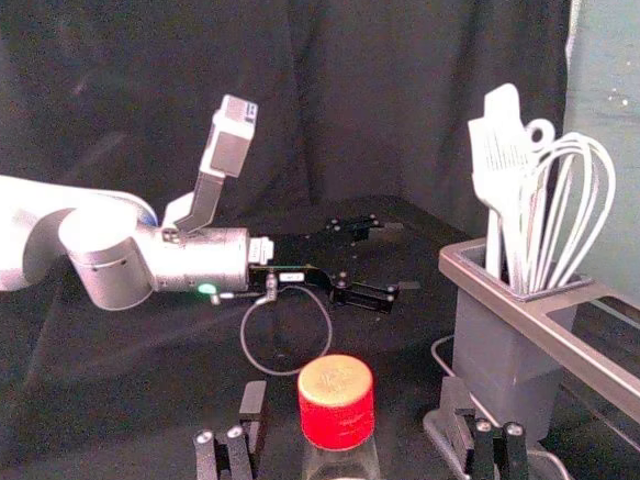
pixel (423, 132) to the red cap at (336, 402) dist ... 75 centimeters
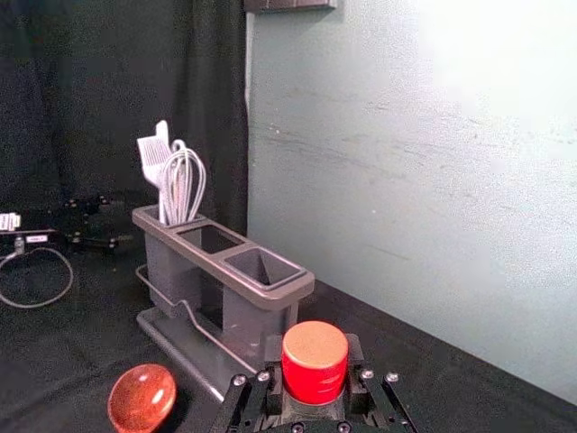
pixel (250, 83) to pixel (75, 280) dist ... 70 centimeters
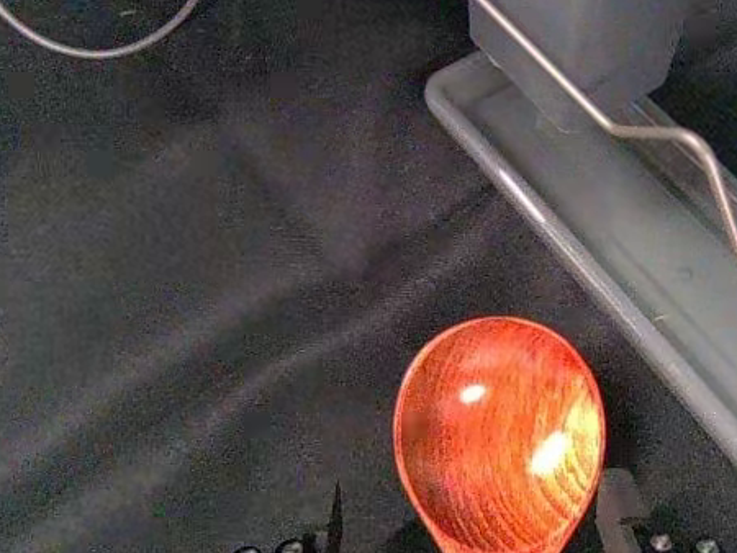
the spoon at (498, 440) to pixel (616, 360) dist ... 5 centimeters
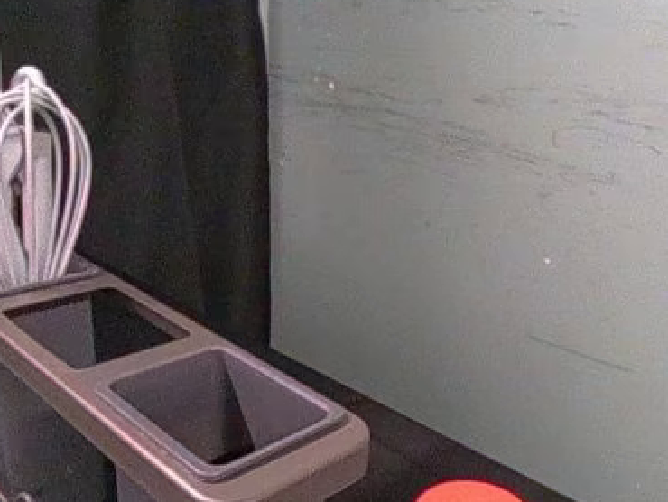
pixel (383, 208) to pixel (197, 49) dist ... 31 centimeters
